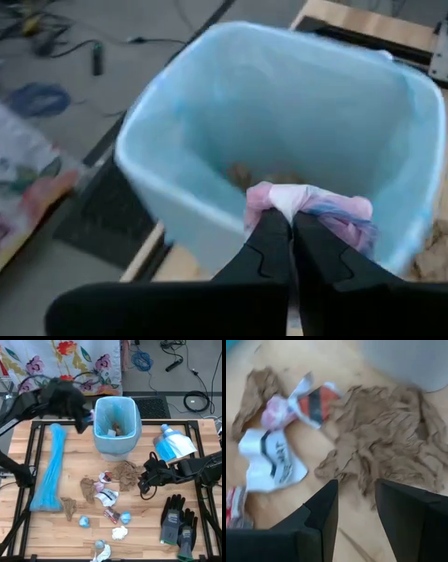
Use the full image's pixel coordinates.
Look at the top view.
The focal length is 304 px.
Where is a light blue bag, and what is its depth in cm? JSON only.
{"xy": [270, 104], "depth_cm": 29.4}
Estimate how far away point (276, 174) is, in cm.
37.3
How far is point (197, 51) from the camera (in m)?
0.26
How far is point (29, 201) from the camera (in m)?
1.07
